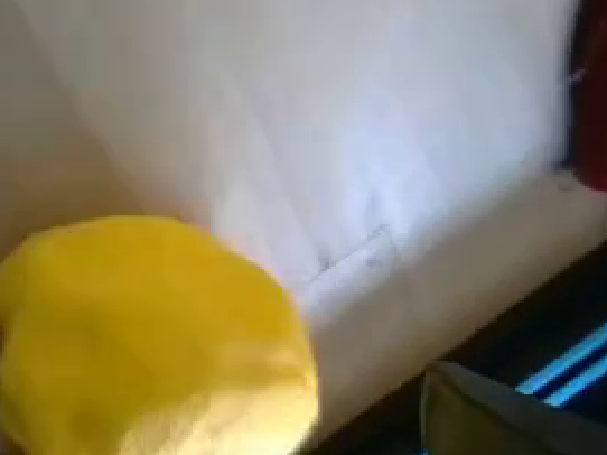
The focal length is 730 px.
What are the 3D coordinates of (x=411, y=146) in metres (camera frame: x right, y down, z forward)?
(0.022, -0.017, 0.171)

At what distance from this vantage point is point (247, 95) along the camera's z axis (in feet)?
0.47

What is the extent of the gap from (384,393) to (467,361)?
2.3cm

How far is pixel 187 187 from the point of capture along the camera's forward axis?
0.475 ft

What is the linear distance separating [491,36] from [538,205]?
5.2cm

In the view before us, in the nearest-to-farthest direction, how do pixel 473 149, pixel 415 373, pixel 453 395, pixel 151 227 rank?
1. pixel 453 395
2. pixel 151 227
3. pixel 473 149
4. pixel 415 373

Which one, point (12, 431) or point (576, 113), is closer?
point (12, 431)

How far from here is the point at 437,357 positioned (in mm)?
210

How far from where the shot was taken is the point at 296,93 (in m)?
0.15

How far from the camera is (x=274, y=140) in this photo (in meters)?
0.15

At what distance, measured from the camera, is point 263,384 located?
0.397 ft

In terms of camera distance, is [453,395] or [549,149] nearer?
[453,395]

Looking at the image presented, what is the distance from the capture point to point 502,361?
0.676 feet

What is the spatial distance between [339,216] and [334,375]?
46 mm

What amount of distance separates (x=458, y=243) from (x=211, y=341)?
0.09m

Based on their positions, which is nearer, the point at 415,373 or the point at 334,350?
the point at 334,350

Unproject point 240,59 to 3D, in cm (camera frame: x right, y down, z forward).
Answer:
(-1.2, -3.1, 13.9)

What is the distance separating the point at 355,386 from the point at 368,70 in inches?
3.33

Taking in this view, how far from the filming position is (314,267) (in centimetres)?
17.2

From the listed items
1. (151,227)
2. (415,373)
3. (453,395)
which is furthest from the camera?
(415,373)

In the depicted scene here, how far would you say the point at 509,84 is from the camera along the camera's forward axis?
17.8 centimetres

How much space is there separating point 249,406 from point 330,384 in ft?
0.25

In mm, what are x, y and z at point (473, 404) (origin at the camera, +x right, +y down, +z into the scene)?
(21, 22, 97)
